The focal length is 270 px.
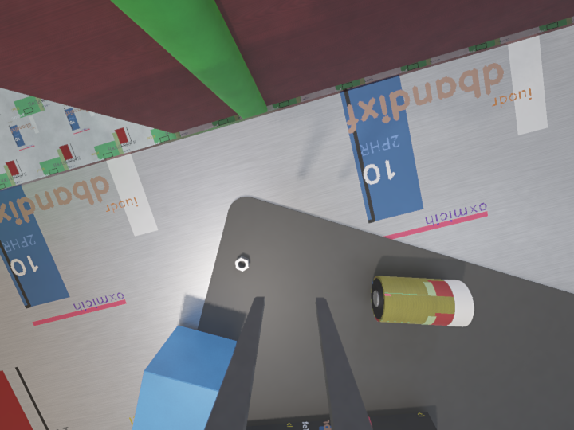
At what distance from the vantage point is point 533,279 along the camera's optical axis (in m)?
0.21

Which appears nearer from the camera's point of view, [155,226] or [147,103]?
[155,226]

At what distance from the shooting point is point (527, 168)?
19.8 cm

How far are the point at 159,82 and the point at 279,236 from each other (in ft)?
1.57

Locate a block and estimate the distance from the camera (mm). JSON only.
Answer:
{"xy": [182, 381], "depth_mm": 178}

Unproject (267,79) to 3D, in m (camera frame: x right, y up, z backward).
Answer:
(-0.049, 0.338, -0.662)

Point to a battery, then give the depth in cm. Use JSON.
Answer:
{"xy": [421, 301], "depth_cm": 18.4}

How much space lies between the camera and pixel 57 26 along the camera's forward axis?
0.31 meters

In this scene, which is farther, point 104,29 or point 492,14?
point 492,14

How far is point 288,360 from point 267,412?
5.8 cm

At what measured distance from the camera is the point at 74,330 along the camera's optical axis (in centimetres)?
23.5

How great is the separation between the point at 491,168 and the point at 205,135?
0.708 ft

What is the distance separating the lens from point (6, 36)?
0.30m

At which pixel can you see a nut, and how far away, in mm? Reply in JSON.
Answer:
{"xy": [241, 267], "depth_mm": 215}

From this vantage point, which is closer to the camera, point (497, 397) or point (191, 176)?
point (191, 176)

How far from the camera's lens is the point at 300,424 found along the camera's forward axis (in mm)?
241

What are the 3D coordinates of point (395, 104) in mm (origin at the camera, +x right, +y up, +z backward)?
(79, 80, -193)

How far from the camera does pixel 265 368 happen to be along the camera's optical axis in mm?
233

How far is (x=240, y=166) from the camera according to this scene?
20.4 centimetres

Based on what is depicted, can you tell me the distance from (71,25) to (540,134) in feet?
1.57
